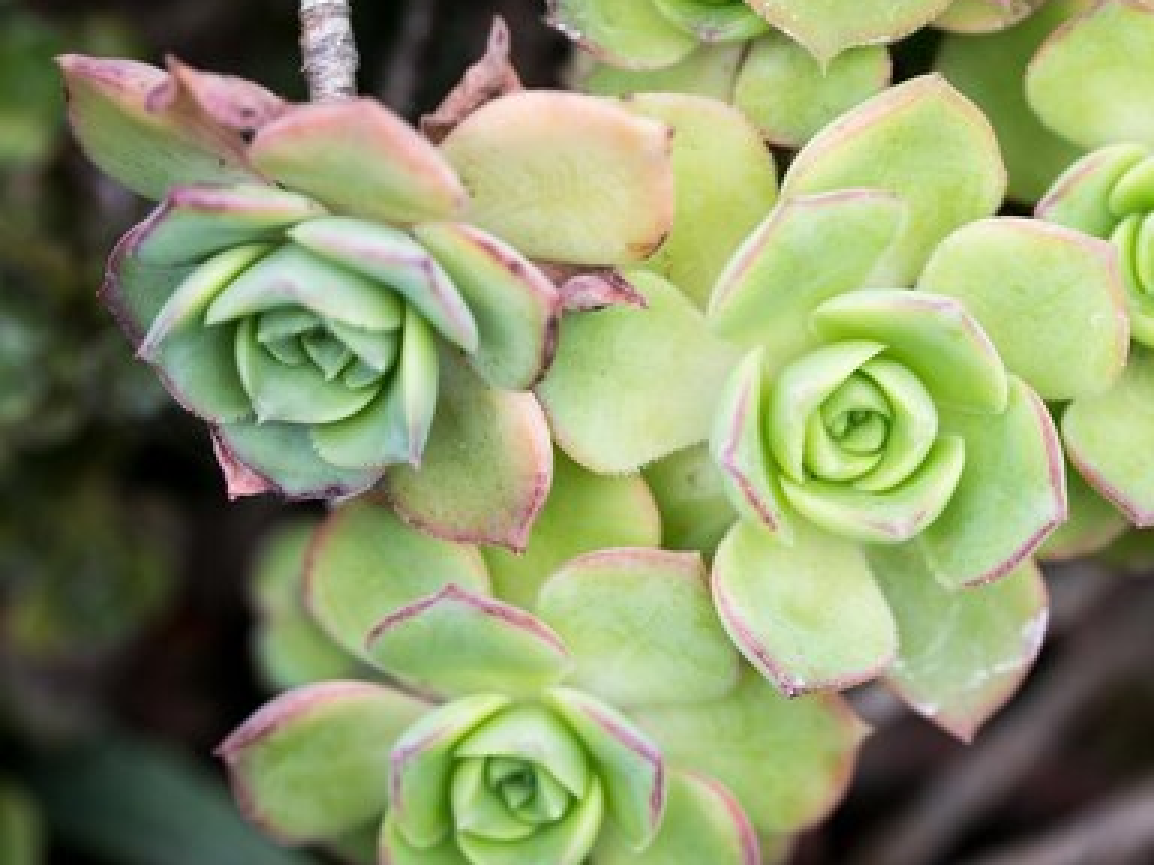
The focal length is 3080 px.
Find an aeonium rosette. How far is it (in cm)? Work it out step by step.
Pixel: (860, 403)
Endpoints: (848, 115), (873, 674)
Apparent size = sqrt((873 - 848)^2 + (674 - 115)^2) = 560 px
Physical size ≈ 8.2 cm
Distance = focal length * physical size / apparent size = 3080 * 8.2 / 560 = 45.1 cm
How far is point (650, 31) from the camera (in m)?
0.48
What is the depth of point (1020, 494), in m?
0.45
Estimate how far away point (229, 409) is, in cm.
43.2
